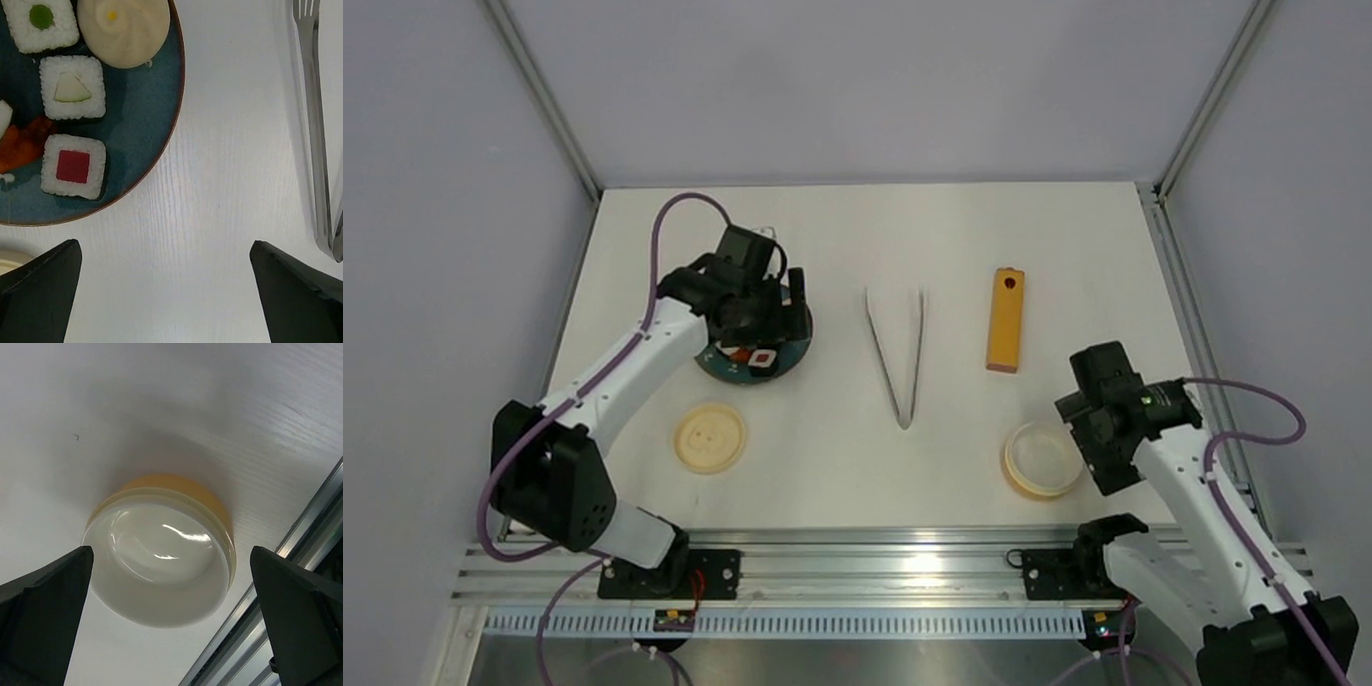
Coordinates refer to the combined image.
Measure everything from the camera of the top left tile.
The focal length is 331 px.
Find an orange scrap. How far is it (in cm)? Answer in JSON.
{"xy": [19, 145], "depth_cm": 21.5}
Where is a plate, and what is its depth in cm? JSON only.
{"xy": [141, 101], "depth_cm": 23.9}
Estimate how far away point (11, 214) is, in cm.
23.6
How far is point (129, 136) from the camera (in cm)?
24.5
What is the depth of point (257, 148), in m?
0.29
